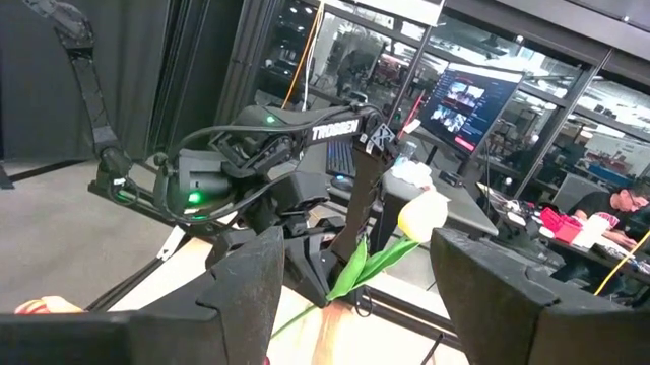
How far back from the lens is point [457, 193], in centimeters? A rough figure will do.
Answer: 148 centimeters
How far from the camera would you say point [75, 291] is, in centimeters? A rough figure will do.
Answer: 145 centimeters
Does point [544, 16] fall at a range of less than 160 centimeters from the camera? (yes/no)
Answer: No
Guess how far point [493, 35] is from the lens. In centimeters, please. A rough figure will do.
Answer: 333 centimeters
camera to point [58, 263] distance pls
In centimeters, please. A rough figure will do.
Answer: 155 centimeters
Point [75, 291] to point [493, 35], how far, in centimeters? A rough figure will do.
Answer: 391 centimeters
